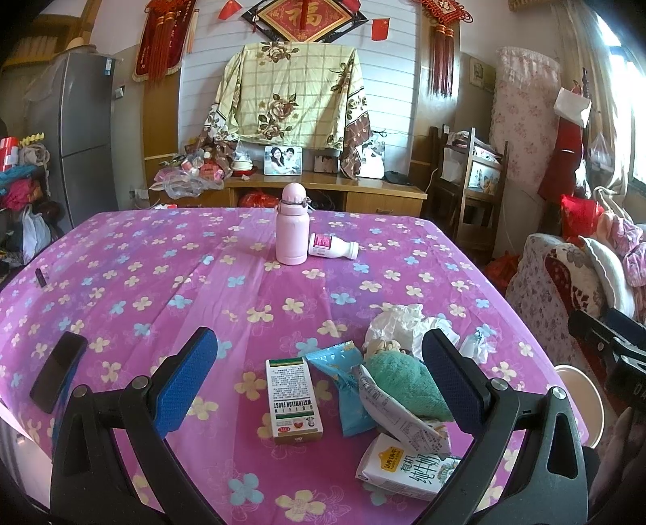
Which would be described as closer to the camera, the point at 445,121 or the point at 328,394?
the point at 328,394

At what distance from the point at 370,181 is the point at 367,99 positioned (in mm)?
614

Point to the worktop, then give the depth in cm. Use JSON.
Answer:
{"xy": [170, 250], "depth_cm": 54.3}

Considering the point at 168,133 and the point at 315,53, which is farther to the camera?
the point at 168,133

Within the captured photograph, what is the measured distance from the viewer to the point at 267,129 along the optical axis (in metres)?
1.434

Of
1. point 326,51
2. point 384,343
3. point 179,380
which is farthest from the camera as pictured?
point 326,51

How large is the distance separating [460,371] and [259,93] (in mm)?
1716

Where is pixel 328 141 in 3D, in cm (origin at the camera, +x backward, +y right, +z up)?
(-139.0, 5.5, 74.5)

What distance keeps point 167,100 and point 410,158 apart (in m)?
1.904

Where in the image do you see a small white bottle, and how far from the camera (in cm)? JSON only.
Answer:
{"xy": [333, 246], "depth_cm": 54.1}

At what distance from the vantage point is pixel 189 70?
120.2cm

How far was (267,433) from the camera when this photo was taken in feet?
0.724

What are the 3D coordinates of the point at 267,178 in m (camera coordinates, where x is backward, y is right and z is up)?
(-1.468, -0.324, 0.536)

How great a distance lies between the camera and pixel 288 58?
117.0 cm

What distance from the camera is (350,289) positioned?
0.465 m

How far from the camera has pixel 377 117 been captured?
5.001ft

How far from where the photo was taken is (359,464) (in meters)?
0.180

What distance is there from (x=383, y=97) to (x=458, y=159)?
2.244 ft

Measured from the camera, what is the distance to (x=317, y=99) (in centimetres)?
133.6
